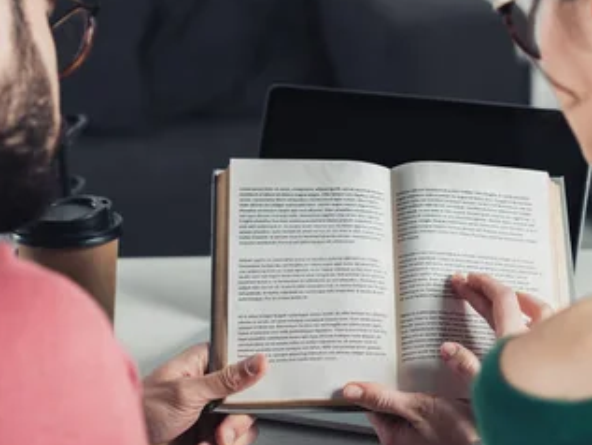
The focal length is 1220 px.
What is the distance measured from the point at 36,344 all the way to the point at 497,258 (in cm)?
58

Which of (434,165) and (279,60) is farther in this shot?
(279,60)

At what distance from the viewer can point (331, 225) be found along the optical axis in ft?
3.68

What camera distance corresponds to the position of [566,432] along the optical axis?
0.73 m

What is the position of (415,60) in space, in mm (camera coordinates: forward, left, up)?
(2490, -245, 331)

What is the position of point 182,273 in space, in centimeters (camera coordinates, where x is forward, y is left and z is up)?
(153, 14, -6)

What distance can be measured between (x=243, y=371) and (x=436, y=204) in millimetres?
245

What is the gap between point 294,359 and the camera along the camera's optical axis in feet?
3.50

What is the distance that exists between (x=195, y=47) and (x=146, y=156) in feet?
1.05

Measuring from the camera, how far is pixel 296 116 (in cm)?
136

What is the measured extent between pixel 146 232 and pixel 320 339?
4.80 ft

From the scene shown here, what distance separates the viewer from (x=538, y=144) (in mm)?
1327

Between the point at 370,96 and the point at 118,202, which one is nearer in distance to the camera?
the point at 370,96

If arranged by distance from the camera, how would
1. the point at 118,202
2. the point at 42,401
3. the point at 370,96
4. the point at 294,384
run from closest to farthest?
the point at 42,401 < the point at 294,384 < the point at 370,96 < the point at 118,202

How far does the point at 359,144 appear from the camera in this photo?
1.33 metres

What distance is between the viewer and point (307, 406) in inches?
41.8

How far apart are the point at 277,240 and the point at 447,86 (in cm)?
150

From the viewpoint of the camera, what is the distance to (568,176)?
134cm

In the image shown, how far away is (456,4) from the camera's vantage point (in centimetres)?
257

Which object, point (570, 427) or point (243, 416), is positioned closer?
point (570, 427)

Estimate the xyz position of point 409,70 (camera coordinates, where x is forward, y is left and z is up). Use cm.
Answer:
(250, -23, 31)

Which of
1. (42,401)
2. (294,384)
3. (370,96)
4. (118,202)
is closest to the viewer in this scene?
(42,401)

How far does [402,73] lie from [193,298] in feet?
3.86
